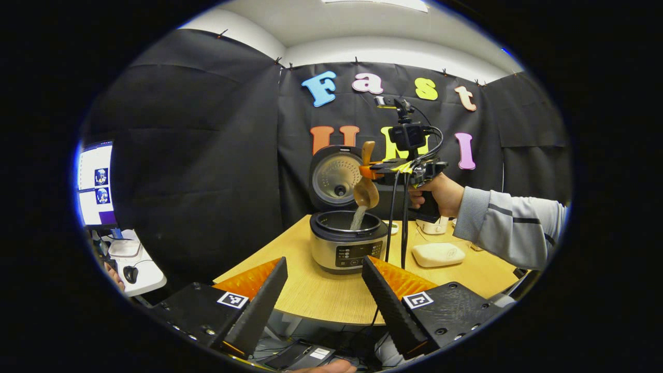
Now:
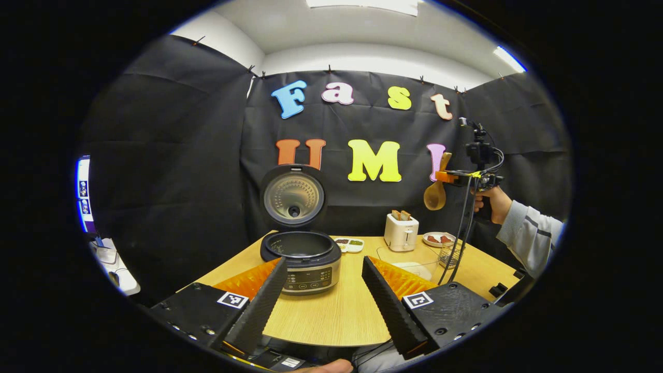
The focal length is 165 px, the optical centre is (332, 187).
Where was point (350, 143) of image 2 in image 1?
[382, 130]
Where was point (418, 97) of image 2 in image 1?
[443, 88]
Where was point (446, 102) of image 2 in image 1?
[469, 94]
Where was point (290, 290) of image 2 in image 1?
[339, 267]
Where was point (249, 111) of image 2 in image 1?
[281, 100]
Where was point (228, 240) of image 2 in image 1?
[261, 225]
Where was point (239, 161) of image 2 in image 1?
[276, 147]
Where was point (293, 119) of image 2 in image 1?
[325, 107]
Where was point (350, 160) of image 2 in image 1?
[383, 146]
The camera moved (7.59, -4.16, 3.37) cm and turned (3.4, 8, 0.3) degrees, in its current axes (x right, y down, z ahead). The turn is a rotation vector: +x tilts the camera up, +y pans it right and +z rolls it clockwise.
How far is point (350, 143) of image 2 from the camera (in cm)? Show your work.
In image 1: (382, 130)
Lens distortion: too large to triangulate
Depth ≈ 100.6 cm
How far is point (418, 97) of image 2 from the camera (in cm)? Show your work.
In image 1: (443, 88)
Lens distortion: too large to triangulate
Depth ≈ 96.1 cm
